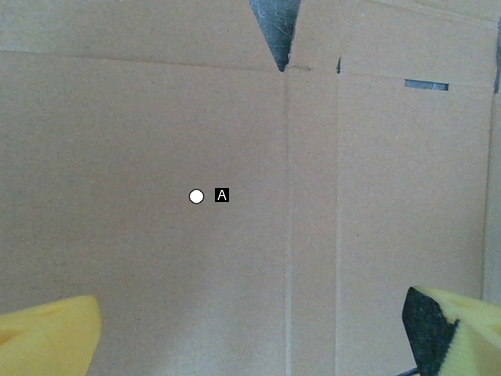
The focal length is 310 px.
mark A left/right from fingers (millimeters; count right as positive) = -25
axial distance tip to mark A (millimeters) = 58
